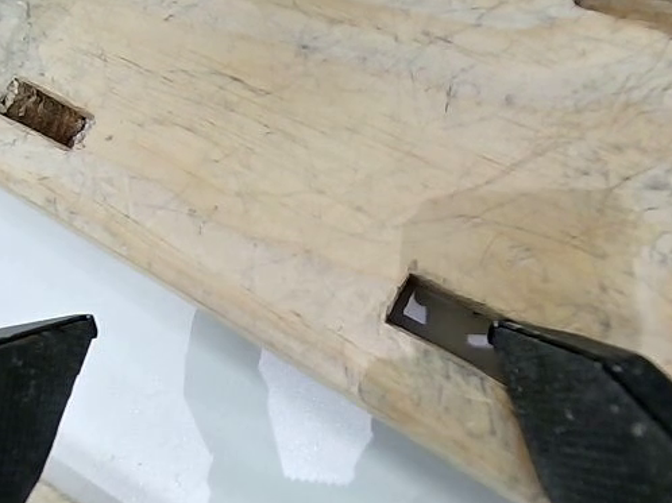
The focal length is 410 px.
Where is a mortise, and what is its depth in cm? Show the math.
Pixel: (27, 105)
Edge pixels: (35, 130), (52, 96)
Size in the image = sqrt((52 - 35)^2 + (130 - 96)^2) = 38 px
Physical size ≈ 1.1 cm
Distance = focal length * physical size / size in the image = 410 * 1.1 / 38 = 11.9 cm
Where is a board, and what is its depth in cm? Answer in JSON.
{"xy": [289, 139], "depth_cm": 10.2}
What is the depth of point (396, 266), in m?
0.09
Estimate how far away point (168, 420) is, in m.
0.12
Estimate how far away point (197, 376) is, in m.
0.13
